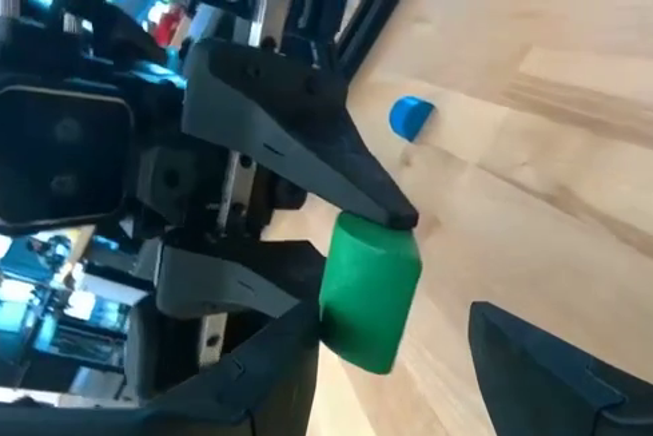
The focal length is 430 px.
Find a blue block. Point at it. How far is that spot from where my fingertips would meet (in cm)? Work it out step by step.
Where the fingertips would meet: pixel (402, 320), depth ≈ 11.0 cm
Blue block: pixel (410, 109), depth ≈ 37.9 cm
Ahead = object depth - fingertip depth = 37.9 - 11.0 = 26.9 cm
Right of the fingertips ≈ 3.2 cm
Down from the fingertips ≈ -13.8 cm
Straight-line distance = √(ahead² + right² + down²) = √(26.9² + 3.2² + (-13.8)²) = 30.4 cm
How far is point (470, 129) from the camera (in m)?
0.336
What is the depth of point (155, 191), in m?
0.150
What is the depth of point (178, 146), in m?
0.151
